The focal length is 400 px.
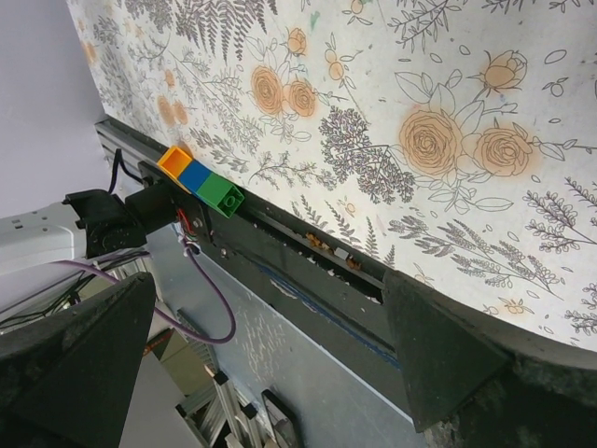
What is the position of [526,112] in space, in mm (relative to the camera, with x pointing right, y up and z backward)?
(106, 52, -195)

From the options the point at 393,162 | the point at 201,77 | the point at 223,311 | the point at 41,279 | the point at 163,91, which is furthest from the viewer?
the point at 41,279

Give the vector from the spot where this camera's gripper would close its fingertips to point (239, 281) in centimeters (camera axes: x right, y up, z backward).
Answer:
(-7.1, -5.9, -40.0)

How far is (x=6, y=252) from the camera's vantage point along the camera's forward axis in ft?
1.40

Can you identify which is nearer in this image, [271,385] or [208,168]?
[208,168]

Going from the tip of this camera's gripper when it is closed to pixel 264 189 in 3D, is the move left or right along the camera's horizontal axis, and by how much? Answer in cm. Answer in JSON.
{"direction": "left", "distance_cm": 2.3}

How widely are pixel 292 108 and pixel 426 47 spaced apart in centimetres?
12.3

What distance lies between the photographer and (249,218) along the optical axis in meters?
0.46

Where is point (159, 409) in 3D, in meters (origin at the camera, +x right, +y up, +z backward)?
(-0.857, -1.136, -2.393)

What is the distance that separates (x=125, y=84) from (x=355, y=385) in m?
0.49

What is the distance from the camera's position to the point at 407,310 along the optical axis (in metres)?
0.13

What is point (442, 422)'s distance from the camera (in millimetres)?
101

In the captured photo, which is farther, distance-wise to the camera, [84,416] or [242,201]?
[242,201]

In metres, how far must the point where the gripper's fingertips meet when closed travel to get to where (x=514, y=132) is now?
0.14

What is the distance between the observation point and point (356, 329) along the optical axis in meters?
0.39

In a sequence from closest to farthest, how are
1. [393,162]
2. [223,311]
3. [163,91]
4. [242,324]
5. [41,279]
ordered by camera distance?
[393,162]
[163,91]
[242,324]
[223,311]
[41,279]

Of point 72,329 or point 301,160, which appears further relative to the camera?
point 301,160

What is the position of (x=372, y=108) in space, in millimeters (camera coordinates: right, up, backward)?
(46, 73, -259)

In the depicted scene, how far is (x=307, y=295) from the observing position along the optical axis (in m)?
0.43

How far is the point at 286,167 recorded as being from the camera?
1.167 ft

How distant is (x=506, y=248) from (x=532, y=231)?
19 mm

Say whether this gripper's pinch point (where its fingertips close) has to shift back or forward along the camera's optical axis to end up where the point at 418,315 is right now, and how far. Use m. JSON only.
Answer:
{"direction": "back", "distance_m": 0.032}

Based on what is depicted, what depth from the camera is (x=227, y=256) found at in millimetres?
540

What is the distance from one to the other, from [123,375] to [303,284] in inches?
12.71

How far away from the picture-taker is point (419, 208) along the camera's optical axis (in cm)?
26.9

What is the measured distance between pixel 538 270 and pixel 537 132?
3.03 inches

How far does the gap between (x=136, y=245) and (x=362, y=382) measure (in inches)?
13.43
